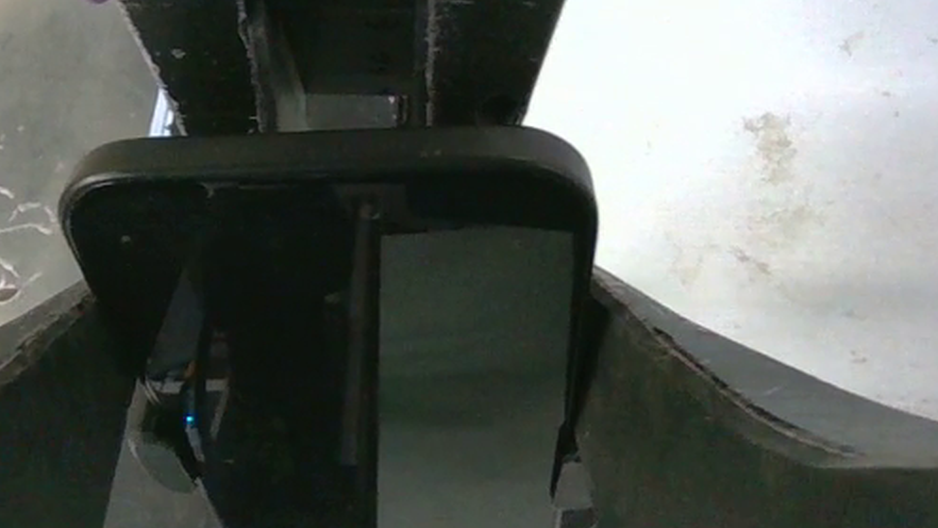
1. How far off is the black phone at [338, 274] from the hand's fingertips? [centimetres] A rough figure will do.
About 3 centimetres.
